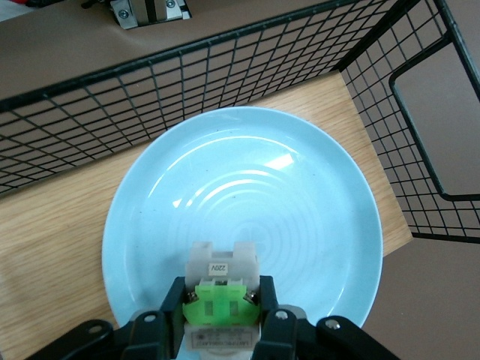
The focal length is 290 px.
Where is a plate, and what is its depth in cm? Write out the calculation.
Pixel: (235, 174)
Edge pixels: (108, 215), (378, 215)
Apparent span = 378 − 108 = 270 px
Physical span ≈ 18.6 cm
Depth = focal length × physical span / apparent span = 290 × 18.6 / 270 = 20.0 cm
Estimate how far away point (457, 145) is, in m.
0.454
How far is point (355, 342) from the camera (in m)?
0.098
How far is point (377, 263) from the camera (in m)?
0.205
